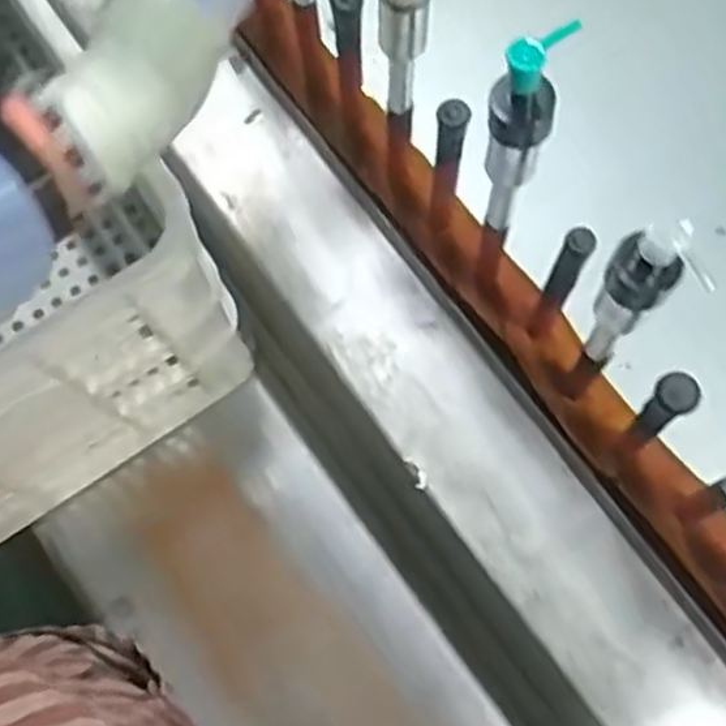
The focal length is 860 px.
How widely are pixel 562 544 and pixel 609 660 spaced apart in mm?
79

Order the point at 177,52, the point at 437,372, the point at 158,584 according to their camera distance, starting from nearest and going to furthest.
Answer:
1. the point at 177,52
2. the point at 437,372
3. the point at 158,584

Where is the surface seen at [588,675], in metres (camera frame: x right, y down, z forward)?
(0.147, 0.204, 0.557)

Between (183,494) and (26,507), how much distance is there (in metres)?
0.13

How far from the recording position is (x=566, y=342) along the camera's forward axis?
0.58 m

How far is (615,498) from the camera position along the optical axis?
0.57 m

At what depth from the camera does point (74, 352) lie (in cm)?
54.4

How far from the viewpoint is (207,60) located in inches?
17.27

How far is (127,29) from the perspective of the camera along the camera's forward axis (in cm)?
42.5

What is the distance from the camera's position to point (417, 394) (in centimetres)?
60.7

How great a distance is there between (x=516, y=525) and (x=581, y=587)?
0.06m

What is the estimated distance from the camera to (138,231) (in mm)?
625

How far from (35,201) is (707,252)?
1.499 feet

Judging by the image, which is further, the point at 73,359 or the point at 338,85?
the point at 338,85

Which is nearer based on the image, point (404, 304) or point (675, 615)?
point (675, 615)

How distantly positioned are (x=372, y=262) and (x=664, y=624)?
322 millimetres

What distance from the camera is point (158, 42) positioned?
0.42 m

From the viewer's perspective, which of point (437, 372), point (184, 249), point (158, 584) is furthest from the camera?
point (158, 584)

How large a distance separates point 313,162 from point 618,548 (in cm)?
36.1

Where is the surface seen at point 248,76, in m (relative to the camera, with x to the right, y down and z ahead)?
(-0.089, -0.224, 0.678)

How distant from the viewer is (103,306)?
527 millimetres

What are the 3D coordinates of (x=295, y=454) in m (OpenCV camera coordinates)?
(-0.062, 0.083, 0.789)

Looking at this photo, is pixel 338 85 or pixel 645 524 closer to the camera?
pixel 645 524
